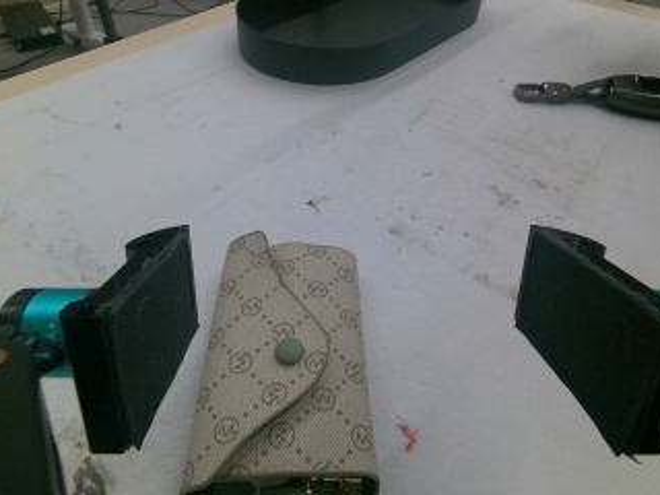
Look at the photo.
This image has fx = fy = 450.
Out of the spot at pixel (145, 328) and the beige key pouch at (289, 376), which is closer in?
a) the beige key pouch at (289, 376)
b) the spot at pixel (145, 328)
b
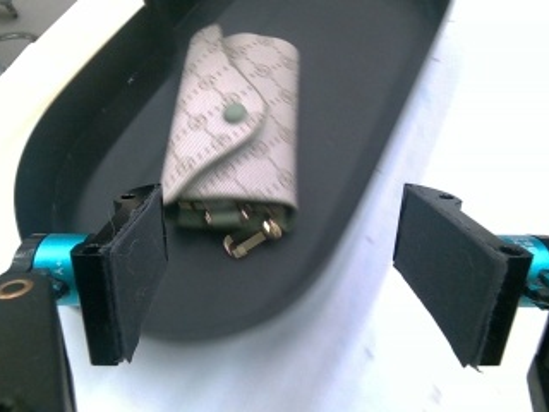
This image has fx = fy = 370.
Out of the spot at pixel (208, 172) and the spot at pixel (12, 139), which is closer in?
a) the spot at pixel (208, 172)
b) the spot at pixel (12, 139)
a
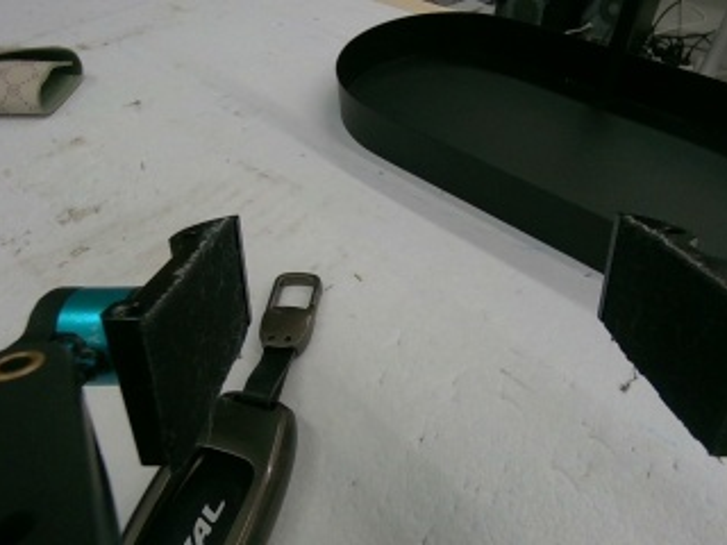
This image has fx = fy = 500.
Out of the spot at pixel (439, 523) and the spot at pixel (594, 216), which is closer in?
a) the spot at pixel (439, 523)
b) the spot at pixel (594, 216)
a
